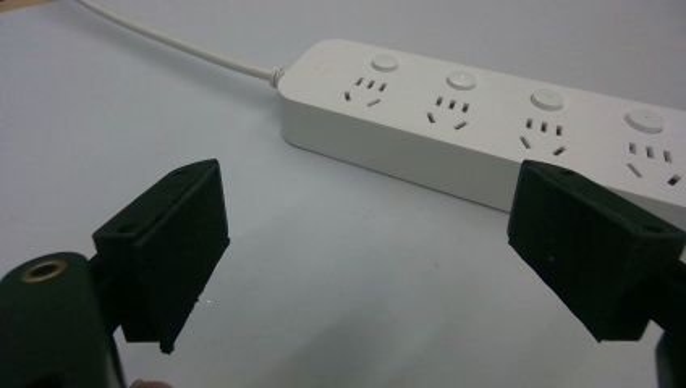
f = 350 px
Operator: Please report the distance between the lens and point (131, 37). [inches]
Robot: 11.1 inches, roughly.
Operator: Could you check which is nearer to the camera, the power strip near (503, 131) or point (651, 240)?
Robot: The closer one is point (651, 240).
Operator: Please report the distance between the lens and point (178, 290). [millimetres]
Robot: Around 76 millimetres.
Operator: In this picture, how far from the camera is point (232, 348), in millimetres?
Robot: 127 millimetres, roughly.
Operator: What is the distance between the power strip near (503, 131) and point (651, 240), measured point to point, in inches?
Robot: Somewhere around 4.0 inches.
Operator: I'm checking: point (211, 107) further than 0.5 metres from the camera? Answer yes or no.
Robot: No.
